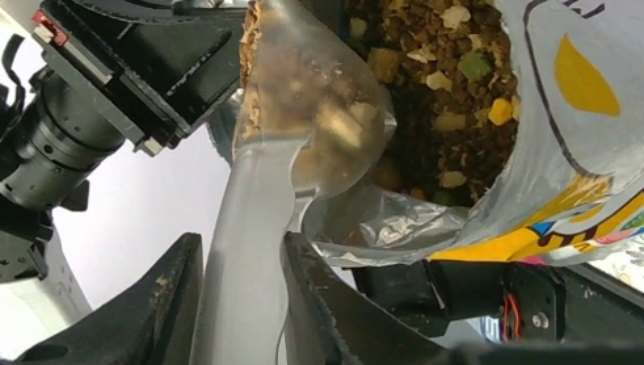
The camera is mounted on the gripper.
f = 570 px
Q1. What's the camera's distance to the spot at (x=0, y=141) (inches)? Tell me briefly.
A1. Somewhere near 12.5 inches.

Q2. I'd like to know the distance between the spot at (x=0, y=141) and the spot at (x=552, y=12). Use inches. Tell me briefly.
A2. I get 11.9 inches.

Q3. Quick one: depth of the spot at (x=188, y=260) (inches)? Tell me briefly.
A3. I'd say 4.6 inches.

Q4. How far is the spot at (x=552, y=12) from me, looking through this camera (inches)? Tell me briefly.
A4. Estimated at 6.0 inches.

Q5. In this photo, does the spot at (x=154, y=272) lie less than 10 inches from the point the shot was taken from?
A5. Yes

Q6. Need the closer of the spot at (x=224, y=168) and the spot at (x=454, y=96) to the camera. Tell me briefly.
A6. The spot at (x=454, y=96) is closer.

Q7. So how far is the spot at (x=224, y=168) from the spot at (x=451, y=89) (inches)? Tell me briefly.
A7. roughly 21.2 inches

Q8. What is the depth value of the spot at (x=451, y=89) (inches)? Tell me briefly.
A8. I'd estimate 12.7 inches.

